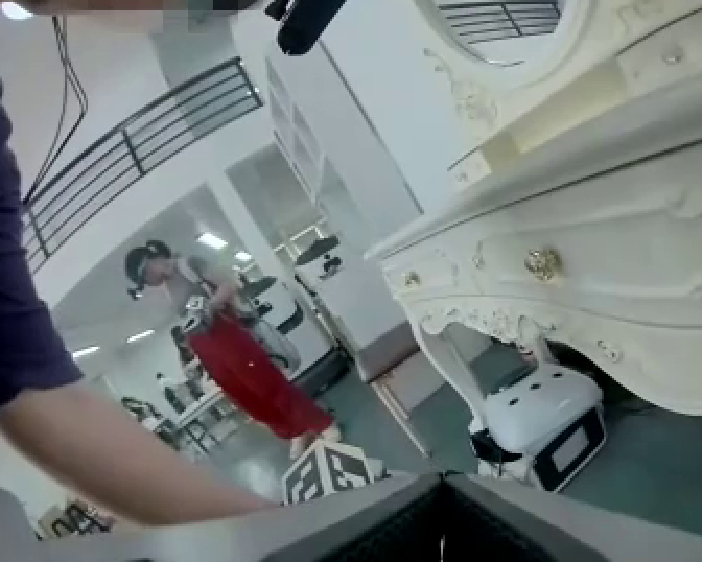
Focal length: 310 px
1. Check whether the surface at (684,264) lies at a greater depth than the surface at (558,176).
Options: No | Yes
No
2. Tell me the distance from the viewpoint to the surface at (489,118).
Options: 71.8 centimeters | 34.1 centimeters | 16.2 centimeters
71.8 centimeters
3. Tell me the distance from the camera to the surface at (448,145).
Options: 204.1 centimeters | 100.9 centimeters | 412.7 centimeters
100.9 centimeters
